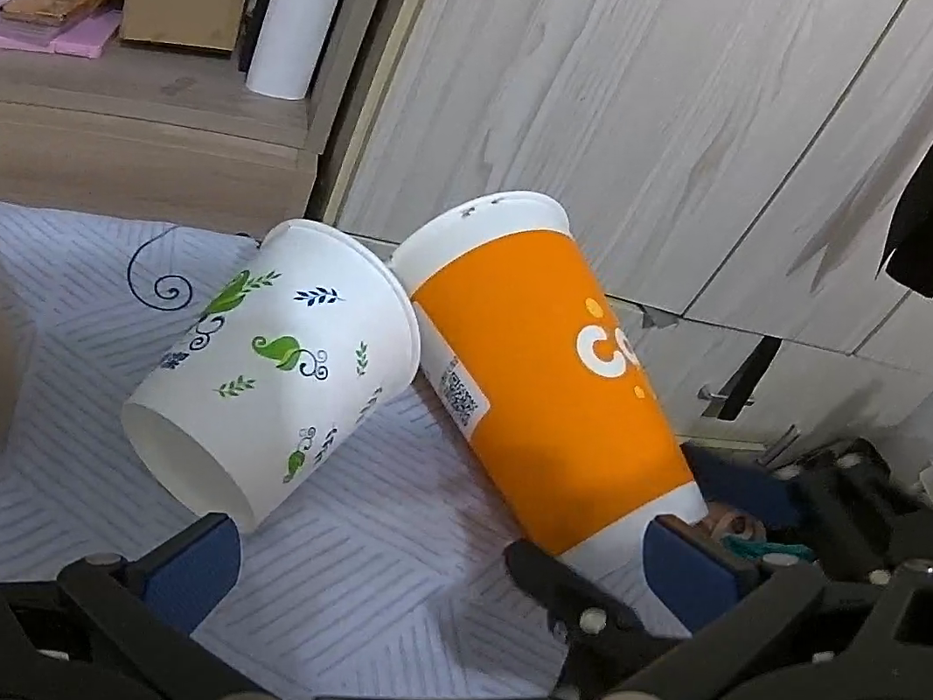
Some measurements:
Prompt: which way does the white leaf-print cup near <271, 362> need to move to get to the orange paper cup near <542, 371>? left or right?
Response: right

Prompt: From what you can see, is the orange paper cup near <542, 371> narrow enough to fit between fingers opened to 1 inch? Yes or no?
Response: No.

Prompt: Looking at the gripper camera image, is the white leaf-print cup near <271, 362> narrower than 1 inch? Yes or no?
Response: No.

